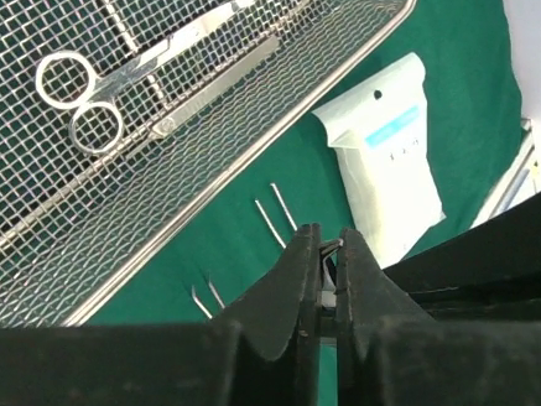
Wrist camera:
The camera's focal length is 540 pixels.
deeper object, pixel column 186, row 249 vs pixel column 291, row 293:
pixel column 186, row 249
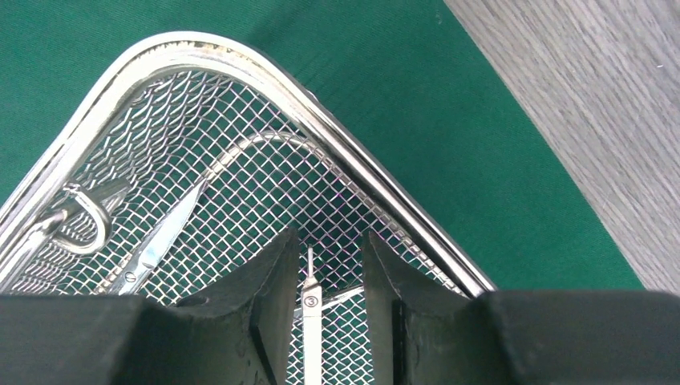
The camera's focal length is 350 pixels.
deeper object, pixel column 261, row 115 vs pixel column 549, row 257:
pixel column 549, row 257
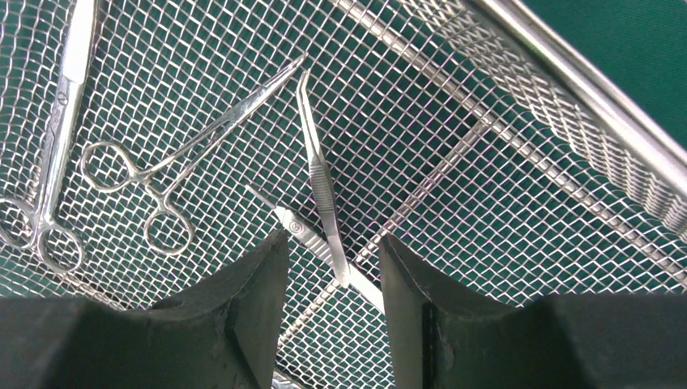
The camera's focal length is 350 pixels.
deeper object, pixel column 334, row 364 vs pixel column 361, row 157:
pixel column 334, row 364
